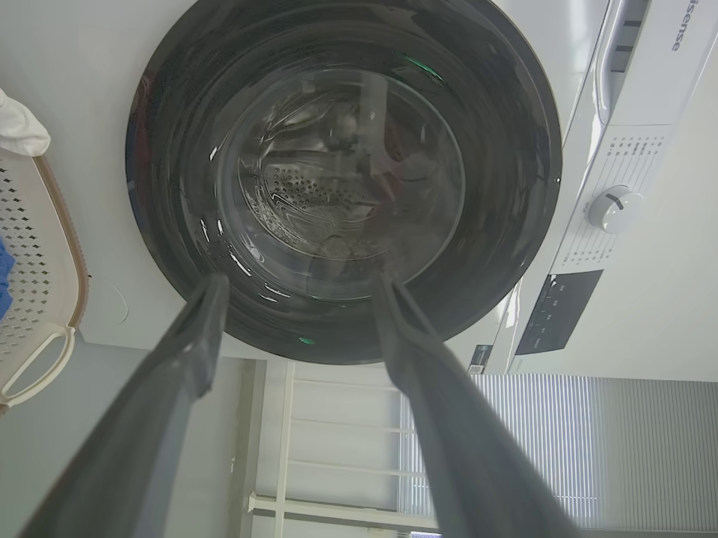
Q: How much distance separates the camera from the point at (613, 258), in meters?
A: 0.540 meters
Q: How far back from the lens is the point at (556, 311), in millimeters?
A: 585 millimeters
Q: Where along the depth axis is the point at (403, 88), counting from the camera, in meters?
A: 0.398 meters
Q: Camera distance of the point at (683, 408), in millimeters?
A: 1826 millimeters
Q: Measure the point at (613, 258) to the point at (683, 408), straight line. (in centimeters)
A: 185.0 centimeters
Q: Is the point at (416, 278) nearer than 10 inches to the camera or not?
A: no
